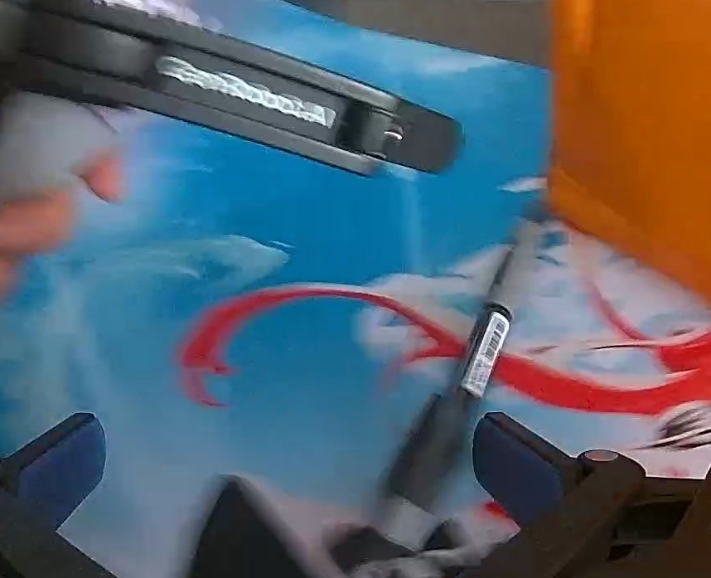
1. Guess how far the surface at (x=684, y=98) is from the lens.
14.3 centimeters
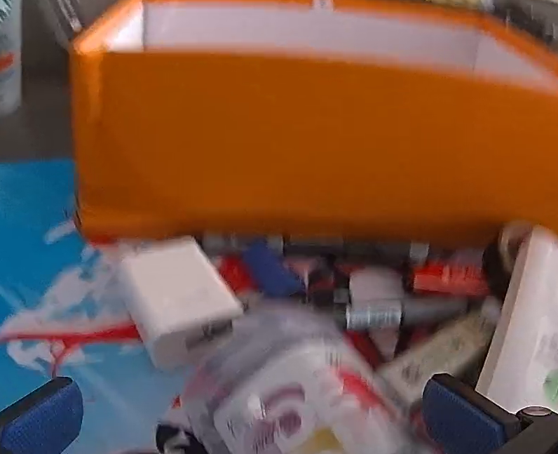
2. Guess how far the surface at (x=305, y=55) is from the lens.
21.8 centimeters
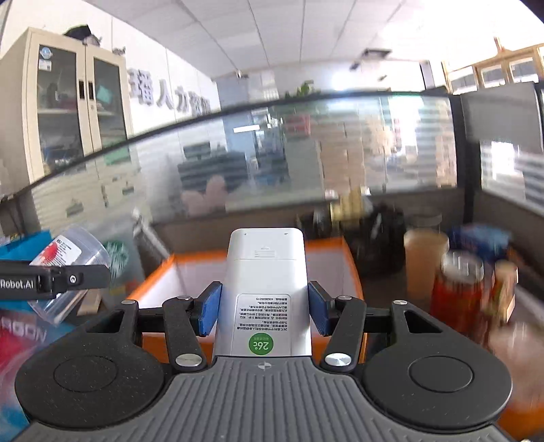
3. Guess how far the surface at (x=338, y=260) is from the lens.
36.5 centimeters
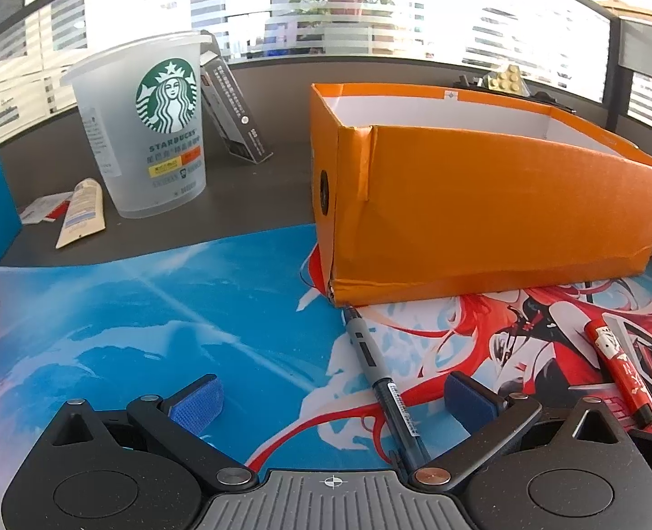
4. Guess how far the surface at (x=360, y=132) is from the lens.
13.7 centimeters
